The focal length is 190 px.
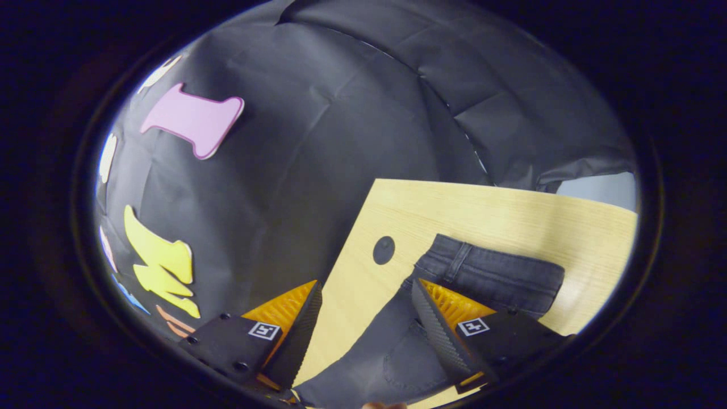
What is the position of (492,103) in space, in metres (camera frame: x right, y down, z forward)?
(0.468, -0.439, 0.427)

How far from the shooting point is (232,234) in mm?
304

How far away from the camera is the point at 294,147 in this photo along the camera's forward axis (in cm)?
35.7

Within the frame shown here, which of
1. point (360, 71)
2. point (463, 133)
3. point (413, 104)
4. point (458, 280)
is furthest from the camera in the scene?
point (463, 133)

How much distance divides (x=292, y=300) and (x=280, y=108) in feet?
1.374

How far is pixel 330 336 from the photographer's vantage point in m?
0.304

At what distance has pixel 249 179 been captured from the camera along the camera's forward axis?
31.4 cm

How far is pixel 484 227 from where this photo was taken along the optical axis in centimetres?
17.6

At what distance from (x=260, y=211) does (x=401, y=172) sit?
369 mm

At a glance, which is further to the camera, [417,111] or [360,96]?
[417,111]

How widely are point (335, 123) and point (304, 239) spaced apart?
1.051 feet

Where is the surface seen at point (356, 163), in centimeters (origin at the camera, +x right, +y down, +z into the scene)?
(-2.0, -12.7, 43.3)

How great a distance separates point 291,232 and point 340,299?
20.1 centimetres

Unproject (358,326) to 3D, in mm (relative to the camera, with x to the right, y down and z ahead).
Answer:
(-12, 239, 262)

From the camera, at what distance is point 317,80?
1.121 ft

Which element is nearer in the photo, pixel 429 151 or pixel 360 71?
pixel 360 71

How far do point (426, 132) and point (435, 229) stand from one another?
37.6 centimetres

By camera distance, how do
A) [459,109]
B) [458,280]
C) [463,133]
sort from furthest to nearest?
[463,133] → [459,109] → [458,280]

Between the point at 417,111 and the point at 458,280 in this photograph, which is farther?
the point at 417,111

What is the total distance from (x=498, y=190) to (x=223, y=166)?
0.462 m

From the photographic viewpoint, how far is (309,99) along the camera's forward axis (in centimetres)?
35.1

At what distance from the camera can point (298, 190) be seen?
1.241 feet

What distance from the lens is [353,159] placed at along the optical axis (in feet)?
1.401
